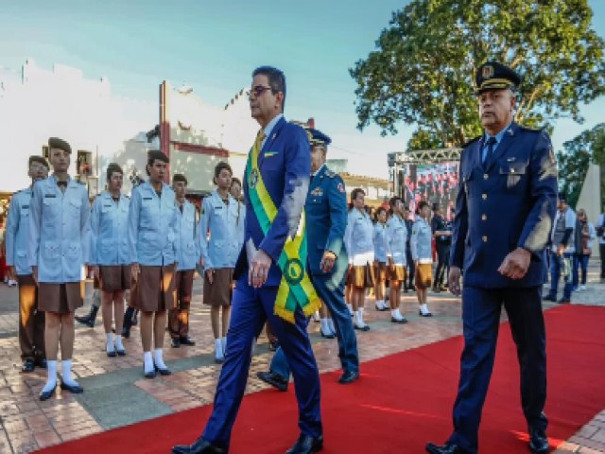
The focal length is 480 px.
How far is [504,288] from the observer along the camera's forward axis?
2.70 m

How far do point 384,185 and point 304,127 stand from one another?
3540 cm

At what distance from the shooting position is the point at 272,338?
5.52 m

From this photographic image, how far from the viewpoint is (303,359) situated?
2.69 metres

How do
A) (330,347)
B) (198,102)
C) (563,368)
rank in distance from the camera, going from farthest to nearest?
(198,102)
(330,347)
(563,368)

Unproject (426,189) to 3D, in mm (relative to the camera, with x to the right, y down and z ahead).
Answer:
(4320, -1298, 16641)

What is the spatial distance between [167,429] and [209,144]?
22189mm

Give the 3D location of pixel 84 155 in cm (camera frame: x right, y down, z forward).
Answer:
(-984, -322, 2162)

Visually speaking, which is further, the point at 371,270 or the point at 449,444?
the point at 371,270

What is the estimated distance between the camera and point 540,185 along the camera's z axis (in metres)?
2.64

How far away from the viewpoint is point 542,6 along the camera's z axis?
16.0m

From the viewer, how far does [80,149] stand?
2142cm

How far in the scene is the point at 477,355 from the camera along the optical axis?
2.70m

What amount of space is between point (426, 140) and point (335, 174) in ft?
57.6

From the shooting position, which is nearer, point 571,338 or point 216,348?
point 216,348

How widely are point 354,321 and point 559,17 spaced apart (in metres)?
14.5

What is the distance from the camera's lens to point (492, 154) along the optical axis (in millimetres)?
2803

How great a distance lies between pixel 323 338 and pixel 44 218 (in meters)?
3.60

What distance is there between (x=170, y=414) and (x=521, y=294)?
2.51 m

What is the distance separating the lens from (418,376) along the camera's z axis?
14.3ft

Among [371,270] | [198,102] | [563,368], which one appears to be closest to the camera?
[563,368]

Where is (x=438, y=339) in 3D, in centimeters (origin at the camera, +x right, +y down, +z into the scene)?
(172, 142, 609)

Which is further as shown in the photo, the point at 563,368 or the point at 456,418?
the point at 563,368
